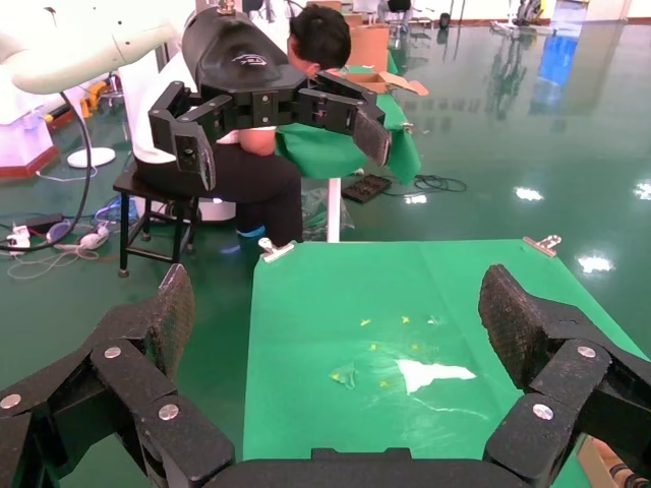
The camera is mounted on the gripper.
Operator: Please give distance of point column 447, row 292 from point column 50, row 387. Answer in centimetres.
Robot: About 75.4 centimetres apart.
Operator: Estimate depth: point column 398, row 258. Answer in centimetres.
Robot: Around 87.3 centimetres.
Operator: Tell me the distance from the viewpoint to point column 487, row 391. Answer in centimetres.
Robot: 60.9 centimetres or so.
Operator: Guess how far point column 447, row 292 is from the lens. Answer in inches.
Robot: Roughly 31.1 inches from the viewpoint.
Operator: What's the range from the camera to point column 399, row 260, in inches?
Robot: It's roughly 34.2 inches from the lens.
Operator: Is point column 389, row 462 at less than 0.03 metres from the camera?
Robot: Nope
